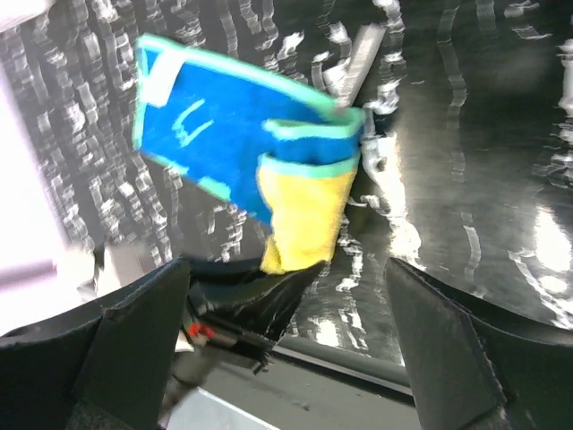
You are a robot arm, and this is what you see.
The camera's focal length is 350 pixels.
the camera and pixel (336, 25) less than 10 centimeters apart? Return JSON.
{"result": false}
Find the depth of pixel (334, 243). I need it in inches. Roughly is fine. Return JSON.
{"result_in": 12}
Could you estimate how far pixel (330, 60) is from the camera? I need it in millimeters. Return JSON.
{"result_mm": 260}
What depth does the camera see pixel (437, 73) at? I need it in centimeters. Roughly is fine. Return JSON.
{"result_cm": 22}
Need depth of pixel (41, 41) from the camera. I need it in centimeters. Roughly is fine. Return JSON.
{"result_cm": 51}
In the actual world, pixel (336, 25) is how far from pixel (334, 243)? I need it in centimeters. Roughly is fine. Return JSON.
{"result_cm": 16}
